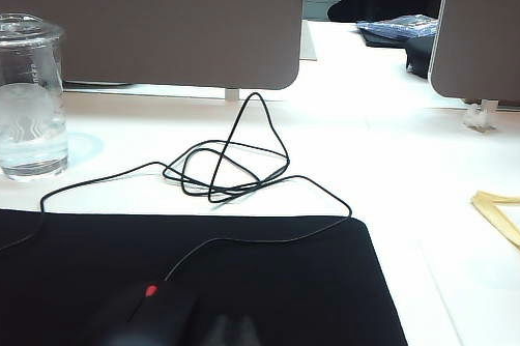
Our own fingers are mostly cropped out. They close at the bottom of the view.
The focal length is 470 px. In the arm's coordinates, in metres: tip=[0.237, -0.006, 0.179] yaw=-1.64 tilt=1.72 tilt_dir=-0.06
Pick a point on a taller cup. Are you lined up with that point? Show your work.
Taller cup: pixel (10, 52)
Going straight down, the gripper lands: below the picture
Offset right in the picture: about -0.234 m
Offset up in the picture: about 0.341 m
Picture right, in the arm's axes = (cos(yaw), sin(yaw)) = (cos(-1.64), sin(-1.64)) = (-0.069, -0.998)
Picture up, in the arm's axes = (-sin(yaw), cos(yaw)) = (0.998, -0.069)
Move = offset right * picture right + offset up * picture up = -0.234 * (-0.069, -0.998) + 0.341 * (0.998, -0.069) = (0.356, 0.210) m
New position = tip + move = (0.237, -0.006) + (0.356, 0.210) = (0.593, 0.204) m
Distance to move = sqrt(0.356^2 + 0.210^2) = 0.413 m
Lined up (within 0.02 m)? 0.413 >= 0.02, so no
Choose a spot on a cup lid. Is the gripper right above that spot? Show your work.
Cup lid: pixel (8, 29)
Going straight down, the gripper lands: below the picture
Offset right in the picture: about -0.249 m
Offset up in the picture: about 0.371 m
Picture right, in the arm's axes = (cos(yaw), sin(yaw)) = (cos(-1.64), sin(-1.64)) = (-0.069, -0.998)
Picture up, in the arm's axes = (-sin(yaw), cos(yaw)) = (0.998, -0.069)
Move = offset right * picture right + offset up * picture up = -0.249 * (-0.069, -0.998) + 0.371 * (0.998, -0.069) = (0.387, 0.223) m
New position = tip + move = (0.237, -0.006) + (0.387, 0.223) = (0.624, 0.217) m
Distance to move = sqrt(0.387^2 + 0.223^2) = 0.447 m
Lined up (within 0.02 m)? 0.447 >= 0.02, so no
